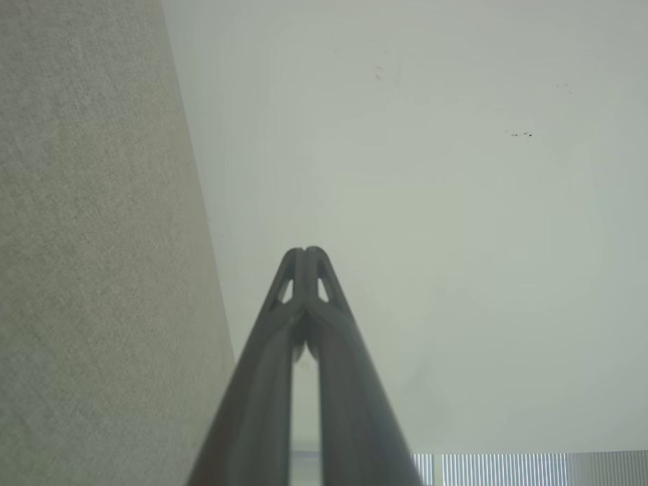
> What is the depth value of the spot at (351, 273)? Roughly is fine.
About 0.75 meters
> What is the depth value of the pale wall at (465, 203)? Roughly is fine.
About 0.66 meters
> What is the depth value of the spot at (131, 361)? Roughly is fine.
About 0.25 meters
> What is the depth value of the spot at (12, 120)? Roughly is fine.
About 0.15 meters
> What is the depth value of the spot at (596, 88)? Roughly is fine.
About 0.54 meters
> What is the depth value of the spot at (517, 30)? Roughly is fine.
About 0.49 meters
